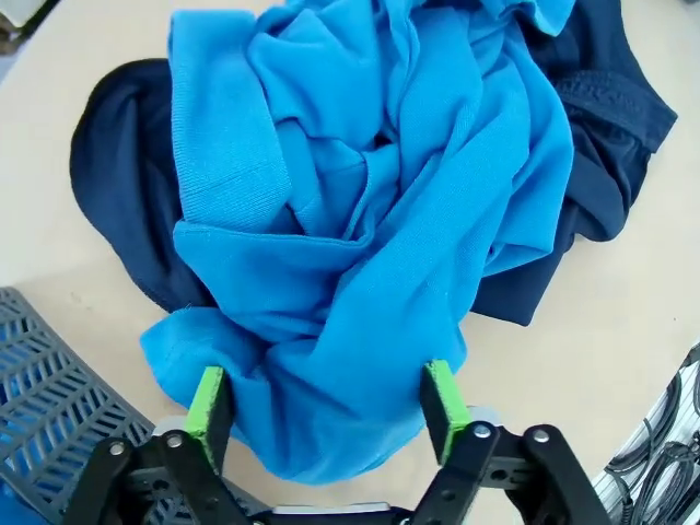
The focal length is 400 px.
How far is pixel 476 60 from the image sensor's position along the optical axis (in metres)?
0.149

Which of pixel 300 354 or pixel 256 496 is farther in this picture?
pixel 256 496

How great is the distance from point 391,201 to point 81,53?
0.237m

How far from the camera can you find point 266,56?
0.450 feet

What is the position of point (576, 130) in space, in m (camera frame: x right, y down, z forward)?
(0.125, -0.074, 0.185)

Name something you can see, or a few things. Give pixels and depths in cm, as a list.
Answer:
- shirt (362, 218): 14.4 cm
- bottoms (120, 187): 17.5 cm

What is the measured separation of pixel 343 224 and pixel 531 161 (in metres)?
0.087

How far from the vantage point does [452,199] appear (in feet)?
0.449

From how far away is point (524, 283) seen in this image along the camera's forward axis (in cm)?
19.3

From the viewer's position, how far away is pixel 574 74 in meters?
0.183

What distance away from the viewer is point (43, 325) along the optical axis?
0.704 ft

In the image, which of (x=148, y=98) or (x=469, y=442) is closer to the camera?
(x=469, y=442)

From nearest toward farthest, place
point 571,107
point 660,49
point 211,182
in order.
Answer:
point 211,182 < point 571,107 < point 660,49

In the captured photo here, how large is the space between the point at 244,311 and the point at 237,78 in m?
0.087

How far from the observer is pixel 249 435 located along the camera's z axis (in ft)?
0.470

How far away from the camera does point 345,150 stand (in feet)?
0.469

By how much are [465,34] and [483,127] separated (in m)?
0.043

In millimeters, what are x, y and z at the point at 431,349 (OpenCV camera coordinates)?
(30, 30, 140)
